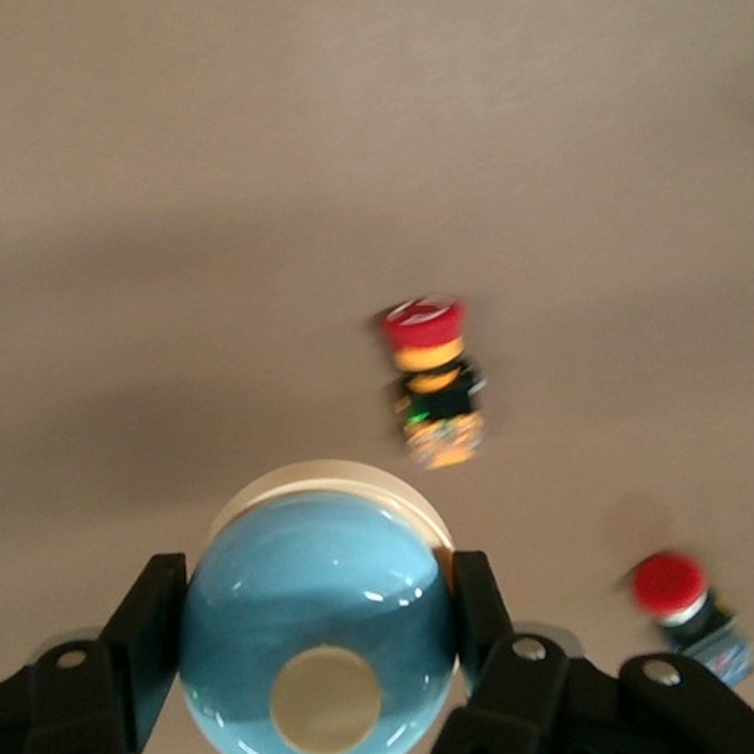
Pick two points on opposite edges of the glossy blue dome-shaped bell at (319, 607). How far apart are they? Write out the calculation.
True span ≈ 5.4 cm
Opposite edges: (184, 607), (454, 607)
Span in pixels = 454 - 184 = 270 px
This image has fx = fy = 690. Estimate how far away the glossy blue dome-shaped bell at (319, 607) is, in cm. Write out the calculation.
Depth = focal length × true span / span in pixels = 690 × 5.4 / 270 = 13.8 cm
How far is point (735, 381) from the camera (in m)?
0.366
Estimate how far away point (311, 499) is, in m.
0.141
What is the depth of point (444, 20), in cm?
31.2
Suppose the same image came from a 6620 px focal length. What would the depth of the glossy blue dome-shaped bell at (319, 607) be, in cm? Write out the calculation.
Depth = focal length × true span / span in pixels = 6620 × 5.4 / 270 = 132.4 cm
